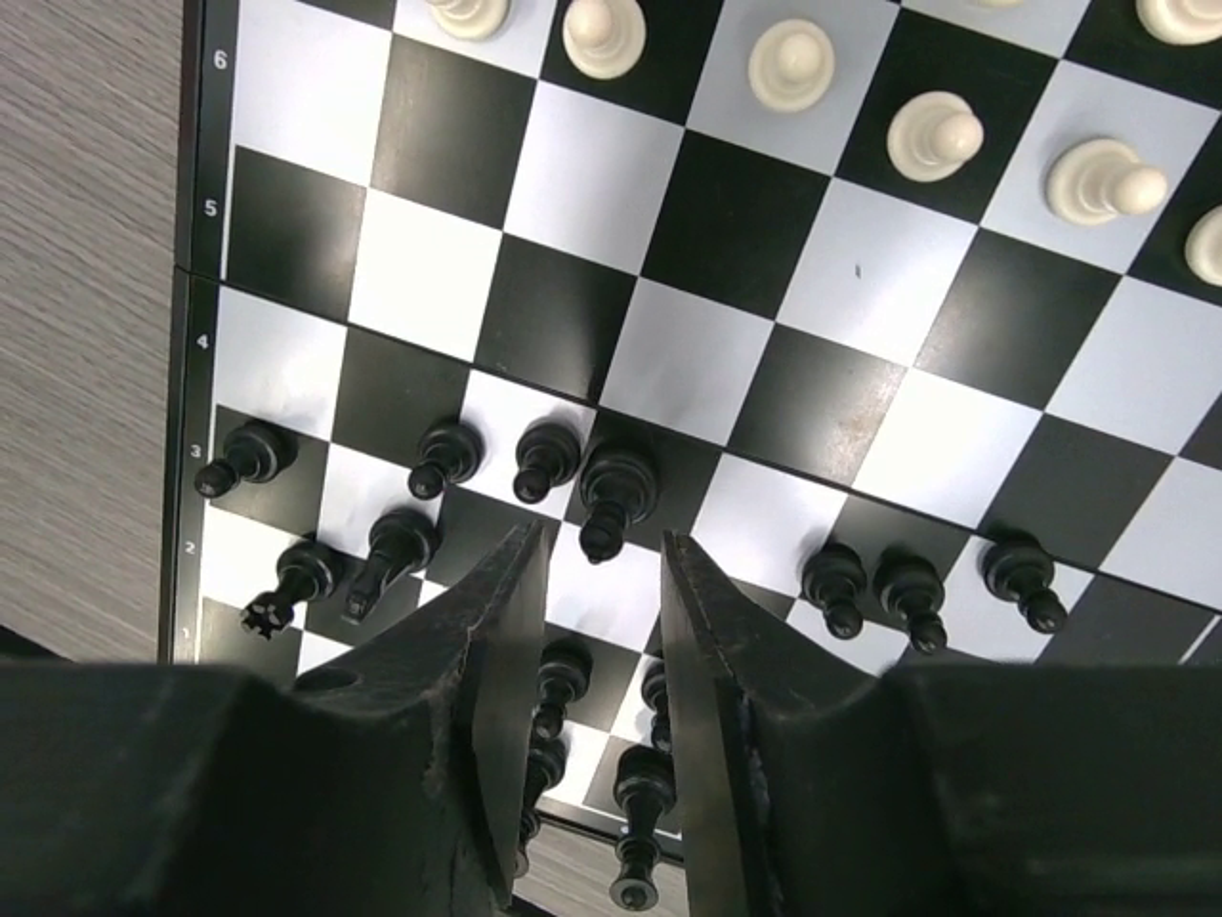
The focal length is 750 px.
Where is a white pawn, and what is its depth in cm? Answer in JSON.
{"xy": [1100, 182], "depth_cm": 13.3}
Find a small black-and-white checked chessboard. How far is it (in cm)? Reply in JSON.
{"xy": [434, 228], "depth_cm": 16.5}
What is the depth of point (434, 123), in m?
0.156
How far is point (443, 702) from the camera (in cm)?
6.6
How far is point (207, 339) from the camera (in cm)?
18.4
